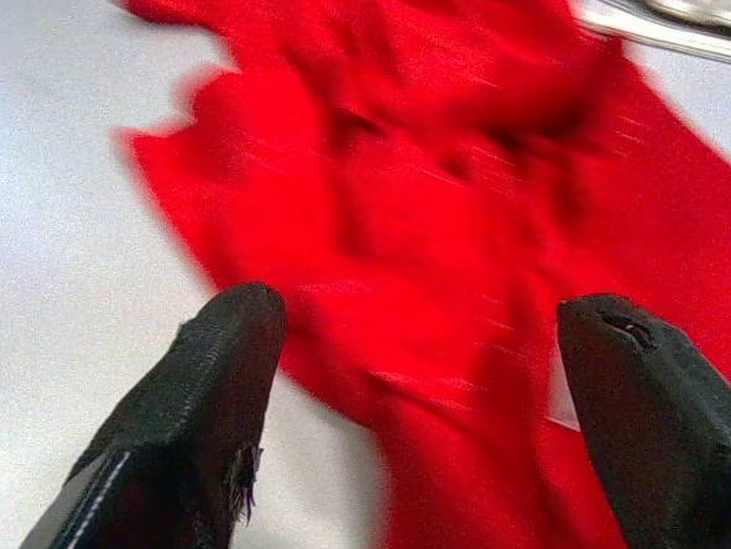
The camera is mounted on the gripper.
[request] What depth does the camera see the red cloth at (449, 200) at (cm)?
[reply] 18.1 centimetres
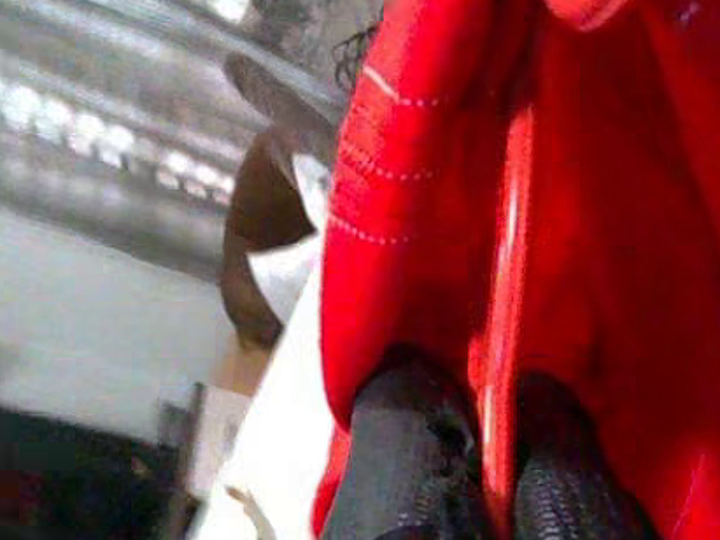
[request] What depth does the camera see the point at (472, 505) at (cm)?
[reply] 6.2 centimetres
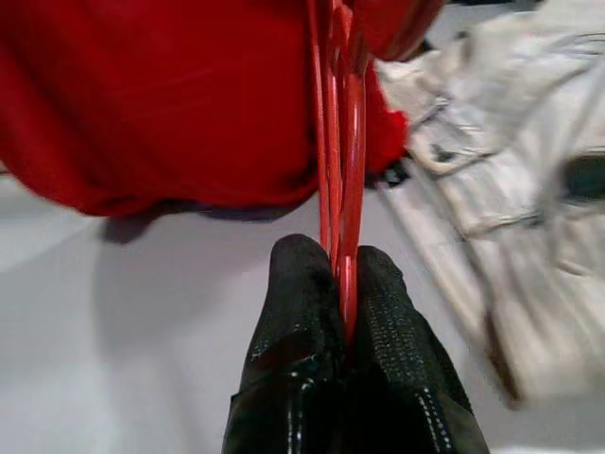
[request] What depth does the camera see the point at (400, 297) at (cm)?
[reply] 7.0 centimetres
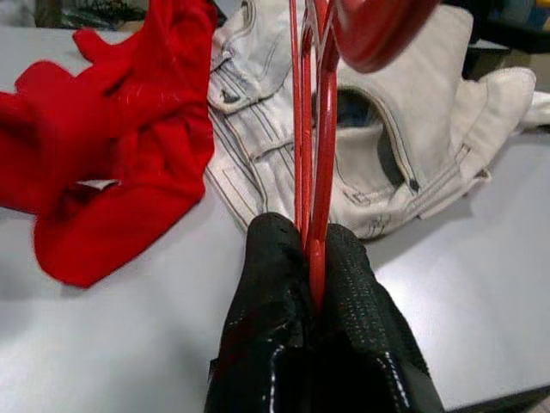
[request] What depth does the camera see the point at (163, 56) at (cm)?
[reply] 34.3 centimetres
